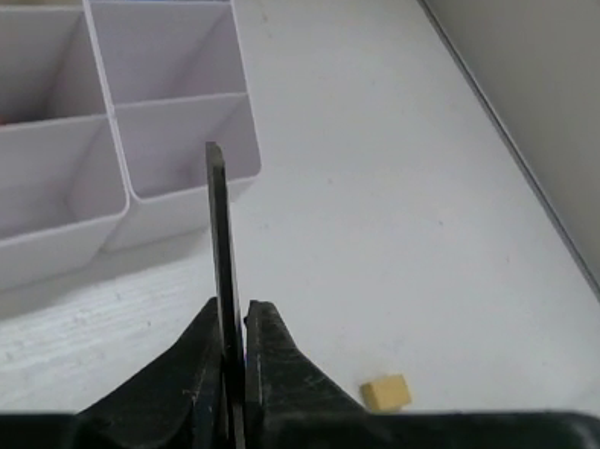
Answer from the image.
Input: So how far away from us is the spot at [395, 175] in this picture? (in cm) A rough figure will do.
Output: 56 cm.
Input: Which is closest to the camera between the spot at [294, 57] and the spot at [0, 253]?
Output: The spot at [0, 253].
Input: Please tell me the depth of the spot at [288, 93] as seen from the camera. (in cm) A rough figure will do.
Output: 53 cm.
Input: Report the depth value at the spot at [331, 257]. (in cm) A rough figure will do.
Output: 47 cm.
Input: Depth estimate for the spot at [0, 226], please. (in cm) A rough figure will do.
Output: 34 cm.
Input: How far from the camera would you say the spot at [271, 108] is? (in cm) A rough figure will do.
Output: 51 cm.
